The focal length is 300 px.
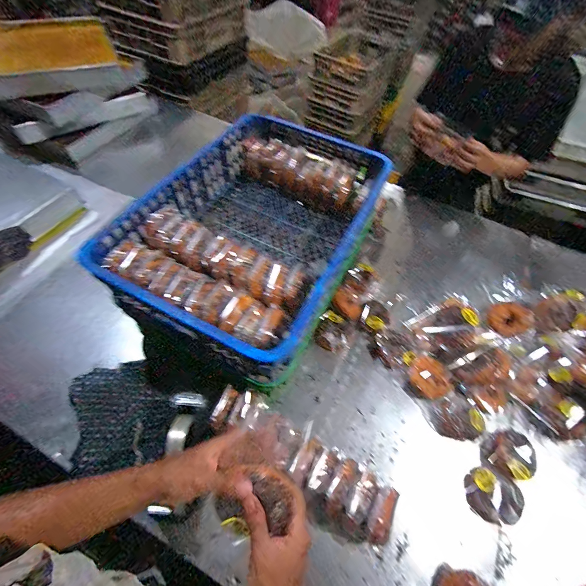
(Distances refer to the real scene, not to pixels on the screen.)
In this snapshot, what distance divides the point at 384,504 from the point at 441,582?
0.523 feet

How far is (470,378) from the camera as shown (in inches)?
26.17

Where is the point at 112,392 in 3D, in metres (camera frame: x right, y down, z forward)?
(-0.387, 0.213, 0.646)

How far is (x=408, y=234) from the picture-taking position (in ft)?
3.202

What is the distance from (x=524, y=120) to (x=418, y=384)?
2.748 feet

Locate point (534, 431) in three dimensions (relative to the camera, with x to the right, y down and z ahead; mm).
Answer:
(527, 303, 657)

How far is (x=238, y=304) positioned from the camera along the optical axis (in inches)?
21.12

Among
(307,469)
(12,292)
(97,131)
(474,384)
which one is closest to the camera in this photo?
(307,469)

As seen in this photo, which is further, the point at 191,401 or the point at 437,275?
the point at 437,275

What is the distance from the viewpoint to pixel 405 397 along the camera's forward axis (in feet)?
2.243

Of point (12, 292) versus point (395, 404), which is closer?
point (395, 404)

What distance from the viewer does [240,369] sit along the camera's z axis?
21.80 inches

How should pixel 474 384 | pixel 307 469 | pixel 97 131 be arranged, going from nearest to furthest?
1. pixel 307 469
2. pixel 474 384
3. pixel 97 131

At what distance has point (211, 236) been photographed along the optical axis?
610 millimetres

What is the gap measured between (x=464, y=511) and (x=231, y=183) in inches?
35.23

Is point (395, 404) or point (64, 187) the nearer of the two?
point (395, 404)

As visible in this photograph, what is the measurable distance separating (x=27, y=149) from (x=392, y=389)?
1309 mm

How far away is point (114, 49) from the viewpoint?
1.010 m

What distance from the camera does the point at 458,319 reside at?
704 mm

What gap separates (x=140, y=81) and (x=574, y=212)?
1.624 metres

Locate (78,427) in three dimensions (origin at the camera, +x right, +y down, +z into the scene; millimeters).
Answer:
(-432, 271, 604)

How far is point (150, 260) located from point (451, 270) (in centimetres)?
83.4

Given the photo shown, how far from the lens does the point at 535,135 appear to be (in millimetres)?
890
